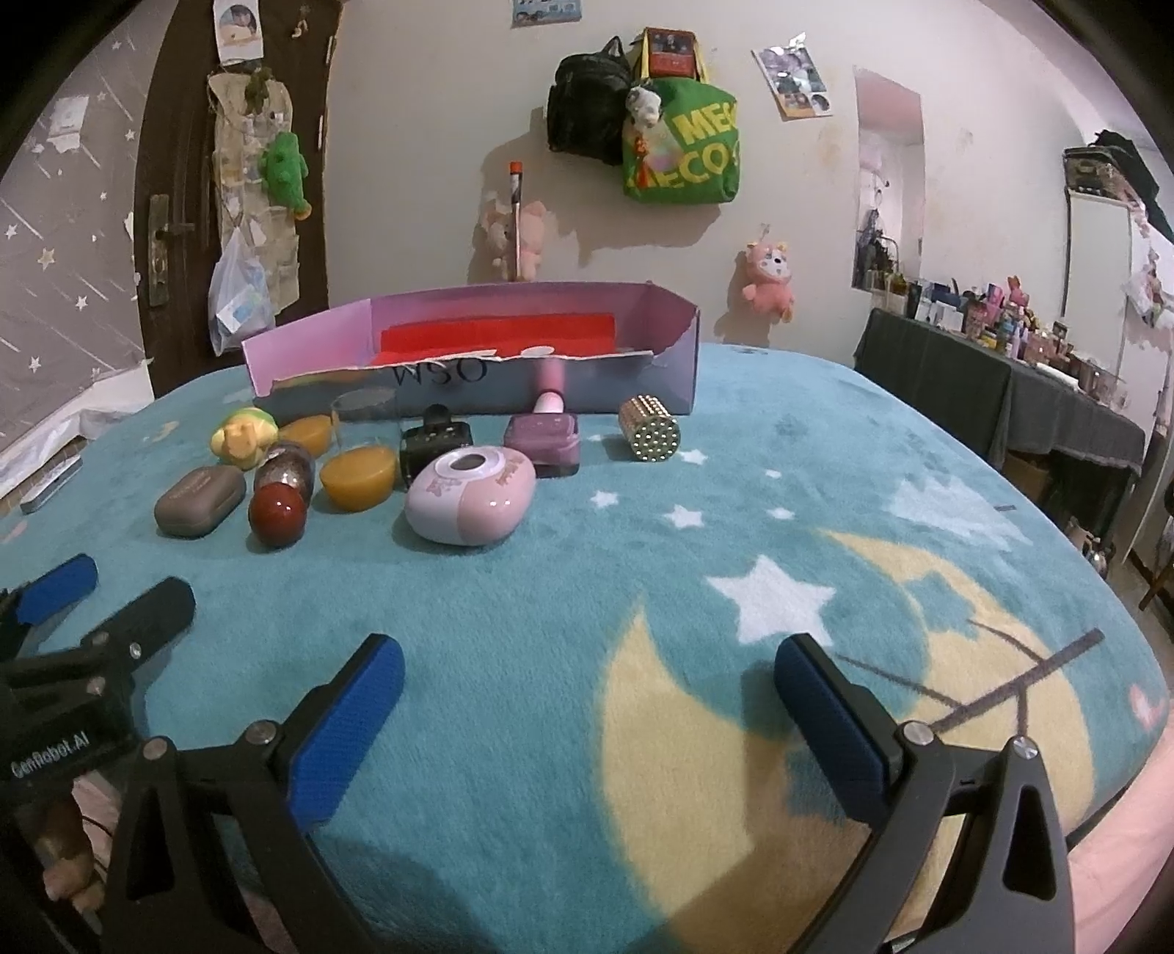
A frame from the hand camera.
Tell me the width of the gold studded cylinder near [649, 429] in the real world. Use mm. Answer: 25 millimetres
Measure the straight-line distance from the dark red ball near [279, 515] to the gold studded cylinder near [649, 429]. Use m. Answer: 0.169 metres
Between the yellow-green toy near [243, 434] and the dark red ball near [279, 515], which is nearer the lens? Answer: the dark red ball
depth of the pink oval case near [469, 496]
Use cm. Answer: 14.9 centimetres
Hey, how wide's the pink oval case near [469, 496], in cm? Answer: 4.6 centimetres
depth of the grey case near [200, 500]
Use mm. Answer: 156 millimetres
